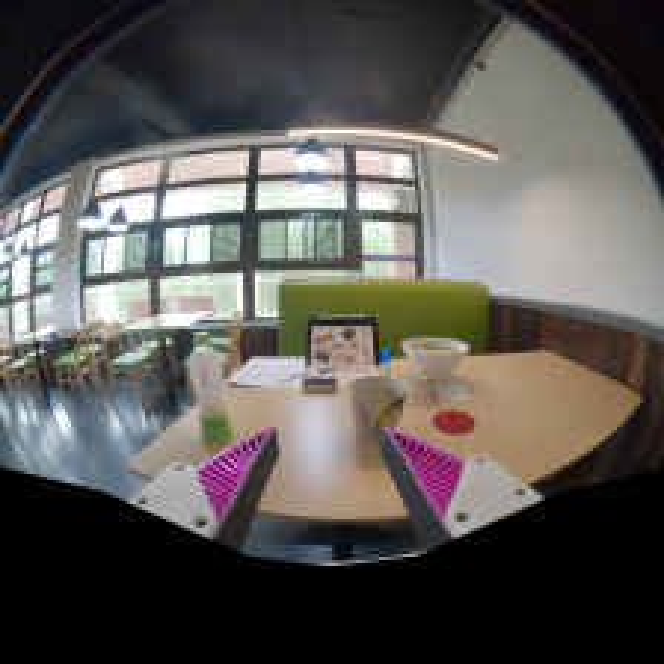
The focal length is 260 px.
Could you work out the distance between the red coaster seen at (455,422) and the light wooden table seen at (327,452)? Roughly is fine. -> 0.3 m.
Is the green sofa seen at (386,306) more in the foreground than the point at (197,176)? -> Yep.
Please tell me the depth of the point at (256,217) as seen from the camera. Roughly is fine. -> 3.2 m.
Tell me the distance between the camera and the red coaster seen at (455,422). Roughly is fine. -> 0.5 m.
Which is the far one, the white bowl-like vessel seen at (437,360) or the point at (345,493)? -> The white bowl-like vessel seen at (437,360).
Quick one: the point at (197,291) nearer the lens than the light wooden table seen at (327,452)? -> Nope.
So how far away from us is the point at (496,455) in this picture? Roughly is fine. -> 0.3 m.
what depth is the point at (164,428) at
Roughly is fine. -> 1.7 m.
